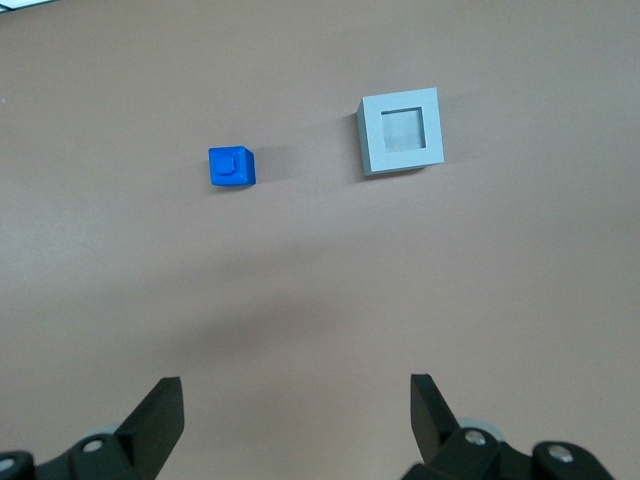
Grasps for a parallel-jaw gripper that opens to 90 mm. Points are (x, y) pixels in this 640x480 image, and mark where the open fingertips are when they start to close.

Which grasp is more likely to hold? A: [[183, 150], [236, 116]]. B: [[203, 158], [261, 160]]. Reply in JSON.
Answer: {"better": "B", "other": "misses"}

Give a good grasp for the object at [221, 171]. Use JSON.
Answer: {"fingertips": [[206, 167], [258, 167]]}

